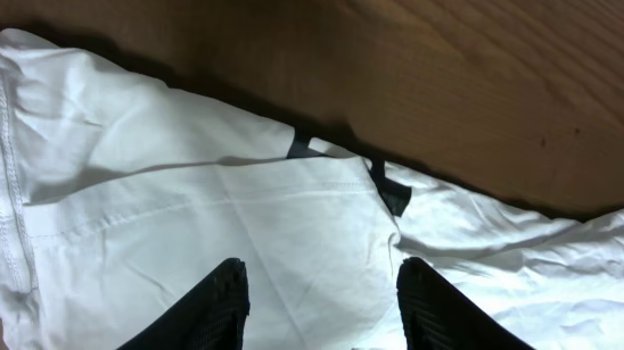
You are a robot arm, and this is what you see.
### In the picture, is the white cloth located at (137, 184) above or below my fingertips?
above

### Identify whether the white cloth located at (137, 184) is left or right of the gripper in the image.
left

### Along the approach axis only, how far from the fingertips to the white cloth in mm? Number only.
95

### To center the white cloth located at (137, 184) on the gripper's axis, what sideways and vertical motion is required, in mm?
left 98, down 32

